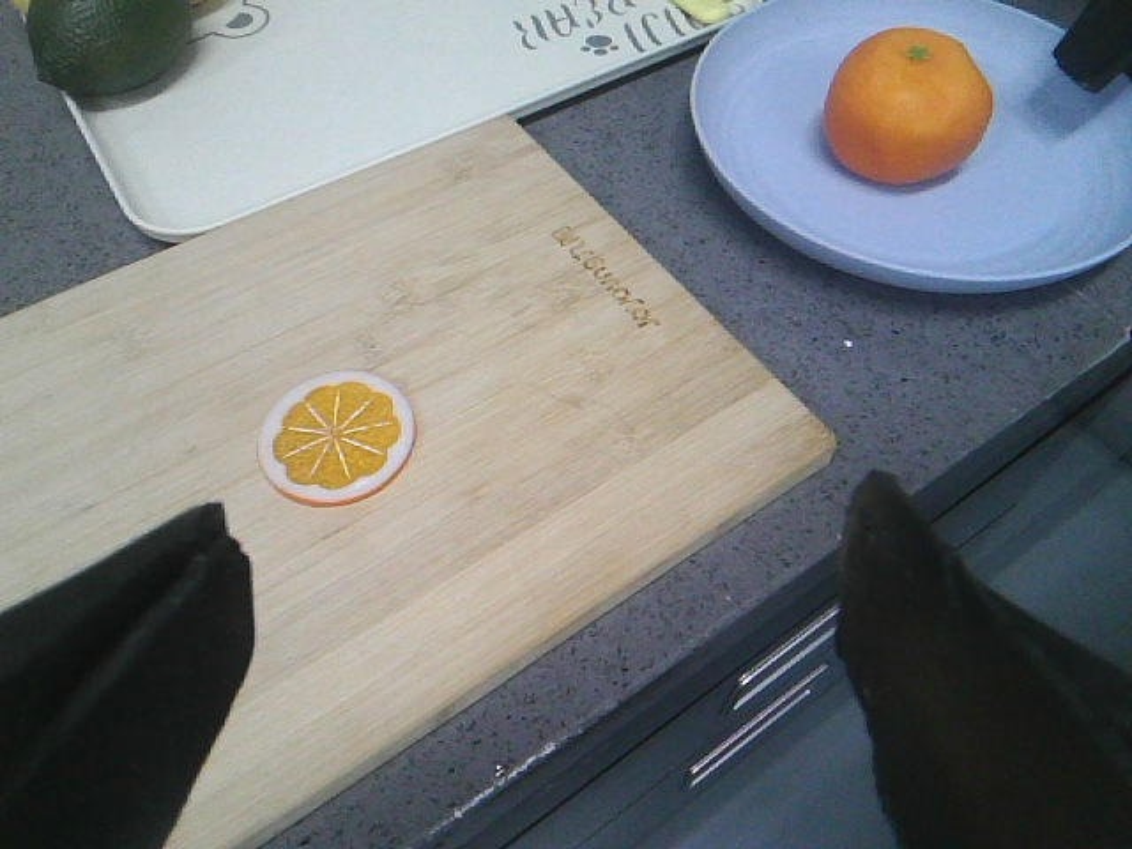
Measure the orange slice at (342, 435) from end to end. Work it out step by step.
True size ≈ 5.7 cm
Endpoints: (265, 474), (408, 403)
Apparent size = √((408 − 265)² + (474 − 403)²) = 160 px
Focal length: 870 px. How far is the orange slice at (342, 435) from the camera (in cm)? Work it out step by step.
Depth = focal length × true size / apparent size = 870 × 5.7 / 160 = 31.0 cm
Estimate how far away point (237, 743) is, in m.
0.27
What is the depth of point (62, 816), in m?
0.07
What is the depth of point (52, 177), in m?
0.43
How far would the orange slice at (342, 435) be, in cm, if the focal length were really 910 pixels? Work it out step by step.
Depth = focal length × true size / apparent size = 910 × 5.7 / 160 = 32.4 cm
